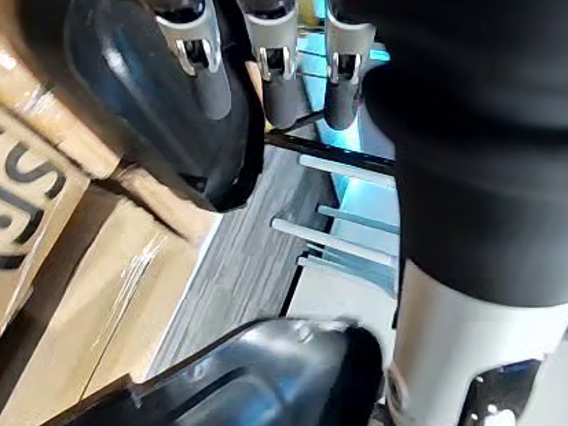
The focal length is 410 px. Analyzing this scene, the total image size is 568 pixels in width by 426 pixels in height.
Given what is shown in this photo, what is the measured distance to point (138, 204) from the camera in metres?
0.401

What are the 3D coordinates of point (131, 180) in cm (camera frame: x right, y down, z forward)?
(-12.8, -2.7, 37.1)

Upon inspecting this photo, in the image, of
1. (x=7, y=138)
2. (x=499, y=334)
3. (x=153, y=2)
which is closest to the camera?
(x=499, y=334)

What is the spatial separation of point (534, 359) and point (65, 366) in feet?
1.168

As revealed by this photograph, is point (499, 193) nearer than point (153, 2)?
Yes

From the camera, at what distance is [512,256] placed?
0.209 ft

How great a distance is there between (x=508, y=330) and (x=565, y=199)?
0.032m

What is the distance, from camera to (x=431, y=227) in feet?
0.230

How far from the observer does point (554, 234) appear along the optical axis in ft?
0.193

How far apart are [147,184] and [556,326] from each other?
0.362 meters

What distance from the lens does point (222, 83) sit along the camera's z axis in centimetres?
18.1

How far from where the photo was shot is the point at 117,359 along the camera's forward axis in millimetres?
399

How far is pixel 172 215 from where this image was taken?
431 millimetres

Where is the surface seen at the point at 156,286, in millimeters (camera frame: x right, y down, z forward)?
(-126, 74, 428)

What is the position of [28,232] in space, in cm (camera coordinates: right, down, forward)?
(-17.1, 1.4, 30.2)

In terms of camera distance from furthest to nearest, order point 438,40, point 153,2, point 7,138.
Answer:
point 7,138
point 153,2
point 438,40

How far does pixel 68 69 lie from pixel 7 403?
226mm

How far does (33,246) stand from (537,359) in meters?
0.318

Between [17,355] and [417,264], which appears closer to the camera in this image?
[417,264]

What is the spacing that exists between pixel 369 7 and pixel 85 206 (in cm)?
33.6

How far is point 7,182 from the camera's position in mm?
283

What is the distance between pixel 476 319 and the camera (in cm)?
7.6

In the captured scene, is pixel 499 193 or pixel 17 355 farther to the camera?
pixel 17 355
